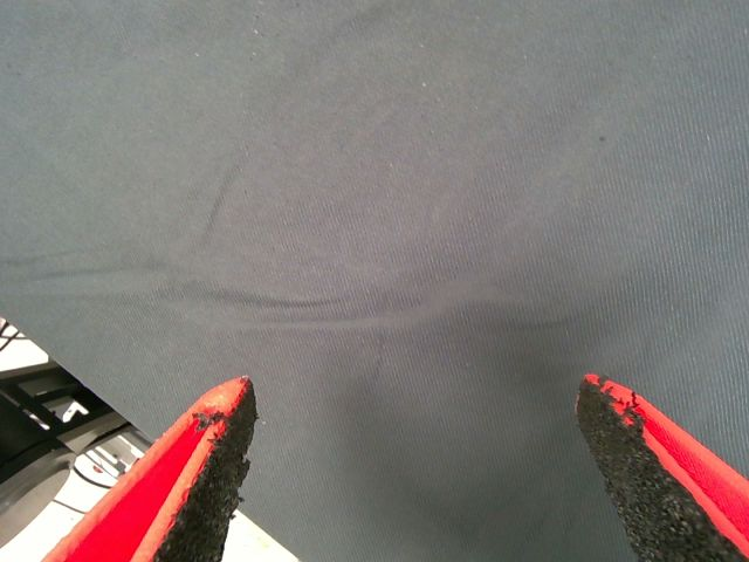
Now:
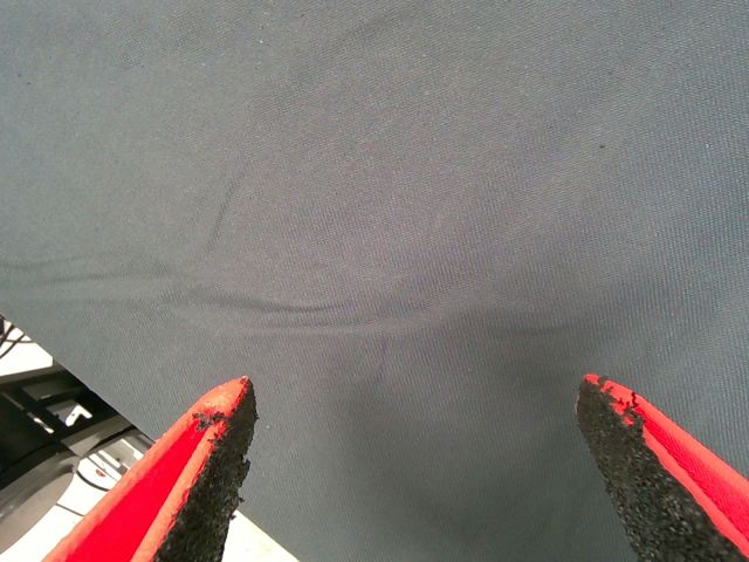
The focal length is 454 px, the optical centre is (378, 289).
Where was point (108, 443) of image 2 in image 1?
[104, 439]
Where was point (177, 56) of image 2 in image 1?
[170, 47]
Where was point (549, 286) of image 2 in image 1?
[548, 280]
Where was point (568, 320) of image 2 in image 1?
[567, 314]
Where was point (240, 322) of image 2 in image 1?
[236, 317]
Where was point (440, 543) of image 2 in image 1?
[438, 539]
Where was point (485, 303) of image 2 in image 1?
[483, 298]
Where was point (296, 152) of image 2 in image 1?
[292, 145]
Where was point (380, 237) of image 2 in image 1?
[378, 230]
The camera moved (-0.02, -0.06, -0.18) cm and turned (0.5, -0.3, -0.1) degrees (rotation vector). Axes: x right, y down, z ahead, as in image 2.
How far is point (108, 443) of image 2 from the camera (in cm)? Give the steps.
Same point in image 1: (104, 439)
Lens distortion: small
Without the rotation = (104, 439) rotated by (-0.5, 0.3, 0.1) degrees = (106, 442)
Shift in x = 106 - 108 = -2 px, too small to triangulate
Depth by eye: about 59.7 cm
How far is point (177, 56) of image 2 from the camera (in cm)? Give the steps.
Same point in image 1: (170, 47)
Lens distortion: small
Without the rotation = (170, 47) rotated by (-0.5, 0.3, 0.1) degrees = (174, 52)
Shift in y = 52 - 56 = -4 px, too small to triangulate
Depth by eye: about 15.4 cm
